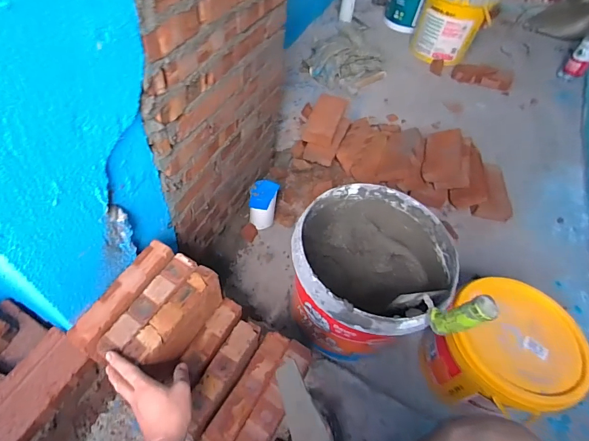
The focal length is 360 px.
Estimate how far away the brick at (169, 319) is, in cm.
64.3
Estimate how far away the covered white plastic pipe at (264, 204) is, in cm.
109.6
